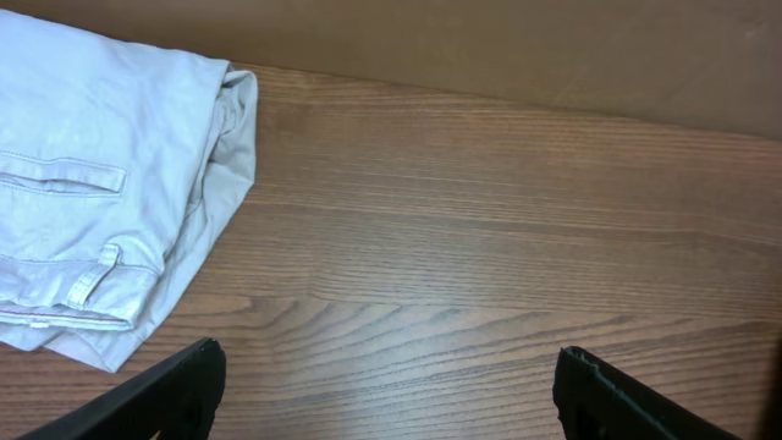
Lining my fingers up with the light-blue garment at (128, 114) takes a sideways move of 207 millimeters to the left.
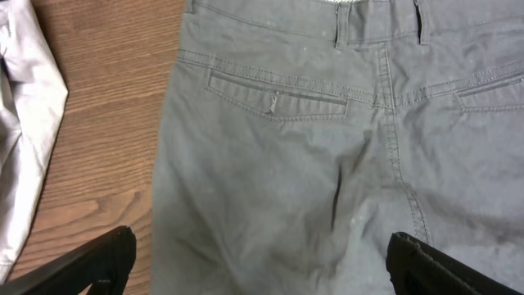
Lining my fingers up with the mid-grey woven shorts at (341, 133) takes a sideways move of 75 millimeters to the right.
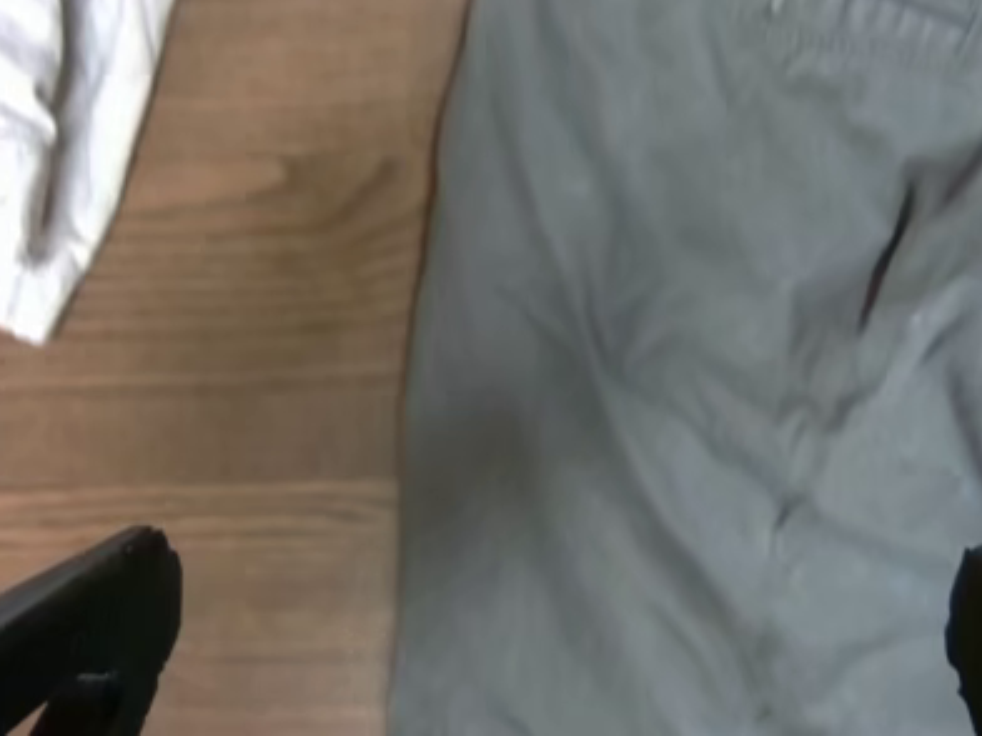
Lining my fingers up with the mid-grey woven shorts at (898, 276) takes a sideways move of 121 millimeters to the right.
